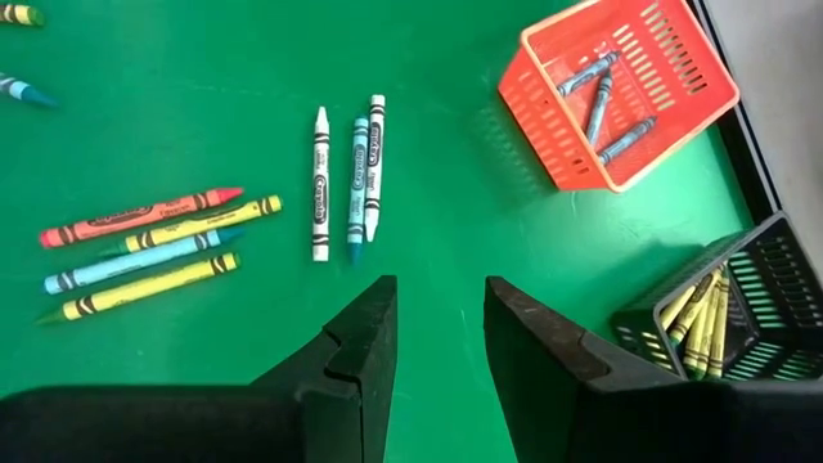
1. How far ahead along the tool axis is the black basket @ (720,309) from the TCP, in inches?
7.3
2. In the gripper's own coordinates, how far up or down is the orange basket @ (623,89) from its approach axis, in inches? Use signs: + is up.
+1.7
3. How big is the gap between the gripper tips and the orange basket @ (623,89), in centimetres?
31.1
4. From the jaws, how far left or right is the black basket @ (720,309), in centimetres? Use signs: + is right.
+23.0
